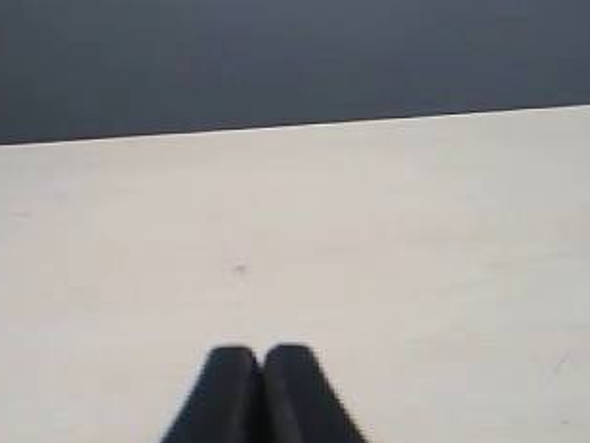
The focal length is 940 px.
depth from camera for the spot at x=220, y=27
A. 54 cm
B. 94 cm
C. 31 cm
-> B
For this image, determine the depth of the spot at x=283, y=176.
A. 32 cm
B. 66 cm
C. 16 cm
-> B
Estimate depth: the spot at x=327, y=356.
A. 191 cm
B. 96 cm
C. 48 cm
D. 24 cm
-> C
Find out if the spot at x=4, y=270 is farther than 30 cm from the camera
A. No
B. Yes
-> B
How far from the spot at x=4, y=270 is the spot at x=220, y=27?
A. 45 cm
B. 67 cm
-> A
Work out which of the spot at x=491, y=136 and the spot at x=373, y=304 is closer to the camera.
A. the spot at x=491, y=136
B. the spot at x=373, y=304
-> B
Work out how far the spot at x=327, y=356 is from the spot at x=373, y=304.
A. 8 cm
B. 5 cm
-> B
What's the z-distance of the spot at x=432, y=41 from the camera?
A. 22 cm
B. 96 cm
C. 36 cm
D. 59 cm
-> B
